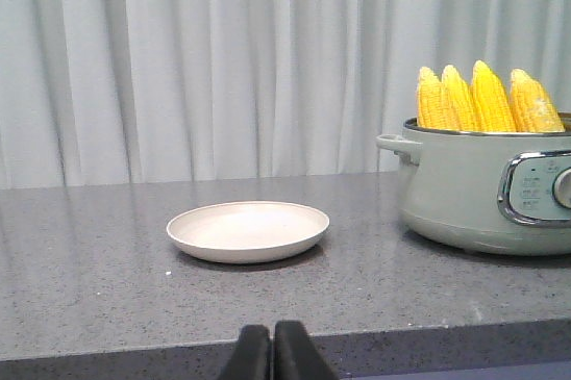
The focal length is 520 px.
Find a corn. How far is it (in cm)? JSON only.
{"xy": [495, 117], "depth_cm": 65.5}
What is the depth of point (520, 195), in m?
0.504
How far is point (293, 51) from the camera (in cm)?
94.9
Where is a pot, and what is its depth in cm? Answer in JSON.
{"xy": [483, 192], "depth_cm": 52.2}
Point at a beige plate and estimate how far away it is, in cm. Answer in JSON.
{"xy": [238, 231], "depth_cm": 66.7}
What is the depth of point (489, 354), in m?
0.438
